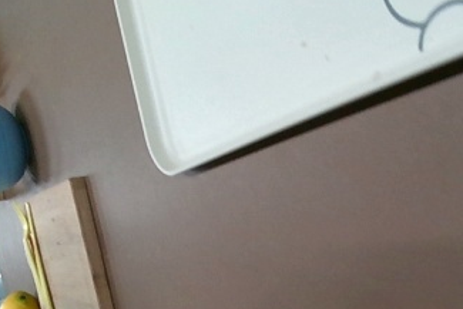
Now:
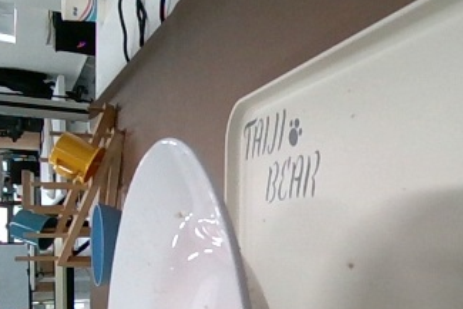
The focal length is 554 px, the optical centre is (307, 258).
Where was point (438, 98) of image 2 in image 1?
out of view
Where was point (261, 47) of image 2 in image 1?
out of view
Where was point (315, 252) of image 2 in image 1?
out of view
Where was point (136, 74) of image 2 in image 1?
out of view
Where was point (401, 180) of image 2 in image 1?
out of view
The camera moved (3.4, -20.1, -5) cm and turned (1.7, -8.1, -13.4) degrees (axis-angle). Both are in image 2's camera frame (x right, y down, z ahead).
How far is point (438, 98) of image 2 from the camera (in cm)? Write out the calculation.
Match in image 1: out of view, so can't triangulate
Estimated depth ≈ 26.0 cm
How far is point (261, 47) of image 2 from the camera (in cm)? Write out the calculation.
Match in image 1: out of view, so can't triangulate
Estimated depth ≈ 44.5 cm
